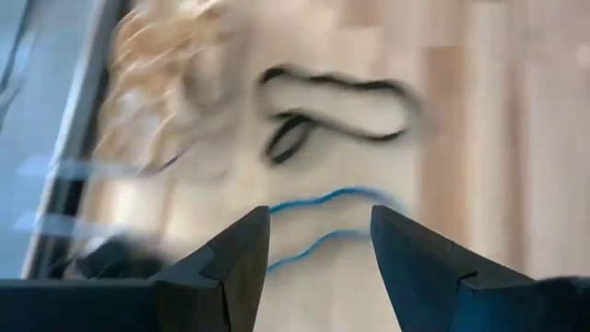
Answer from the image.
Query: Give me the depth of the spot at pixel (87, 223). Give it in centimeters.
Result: The spot at pixel (87, 223) sits about 28.5 cm away.
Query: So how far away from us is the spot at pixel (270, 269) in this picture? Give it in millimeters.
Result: It's roughly 257 mm from the lens.
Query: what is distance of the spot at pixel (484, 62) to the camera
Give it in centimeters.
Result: Roughly 27.0 cm.
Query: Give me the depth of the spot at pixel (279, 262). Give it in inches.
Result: Looks like 10.1 in.
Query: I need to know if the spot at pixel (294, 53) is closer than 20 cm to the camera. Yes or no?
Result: no
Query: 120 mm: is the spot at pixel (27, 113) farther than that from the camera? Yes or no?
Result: yes
